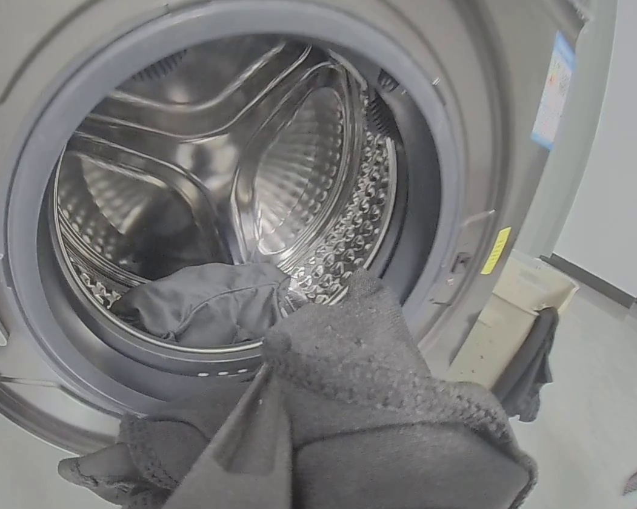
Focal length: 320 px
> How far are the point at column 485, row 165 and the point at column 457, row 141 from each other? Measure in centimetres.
Close to 5.4 cm.
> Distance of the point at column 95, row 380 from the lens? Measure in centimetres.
About 18.0 cm.
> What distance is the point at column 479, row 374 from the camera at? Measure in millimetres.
The depth is 589 mm.
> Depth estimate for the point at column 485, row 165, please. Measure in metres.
I'd estimate 0.253 m.
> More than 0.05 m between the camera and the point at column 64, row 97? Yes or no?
Yes.
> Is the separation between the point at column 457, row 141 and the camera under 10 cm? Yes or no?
No.
